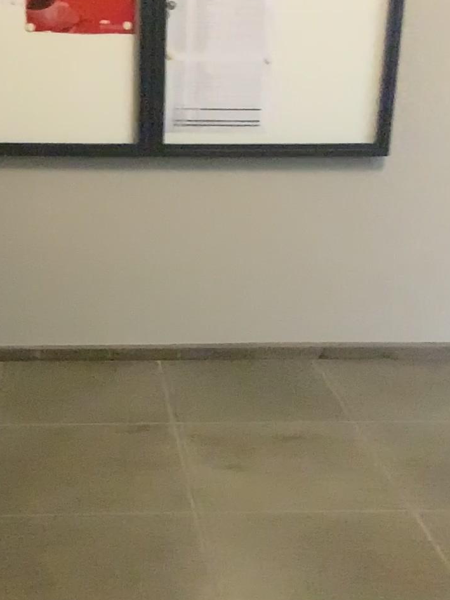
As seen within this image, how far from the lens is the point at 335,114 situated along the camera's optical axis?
421cm

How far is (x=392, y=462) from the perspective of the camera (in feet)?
11.4

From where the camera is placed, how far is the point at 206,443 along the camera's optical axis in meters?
3.55

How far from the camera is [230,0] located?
4.02 meters

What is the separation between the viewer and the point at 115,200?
4.17 meters

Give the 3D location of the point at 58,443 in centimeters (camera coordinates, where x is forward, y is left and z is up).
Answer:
(349, 58, -50)

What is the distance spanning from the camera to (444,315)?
4.52m

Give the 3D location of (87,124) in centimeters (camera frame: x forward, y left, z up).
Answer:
(408, 55, 70)

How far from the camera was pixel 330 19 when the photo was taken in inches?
161

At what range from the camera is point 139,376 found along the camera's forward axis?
13.6 feet

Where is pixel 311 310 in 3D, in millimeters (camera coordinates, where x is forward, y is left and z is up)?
(4444, -372, -47)

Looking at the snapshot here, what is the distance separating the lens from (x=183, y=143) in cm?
413

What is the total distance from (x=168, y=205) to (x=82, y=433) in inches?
43.5
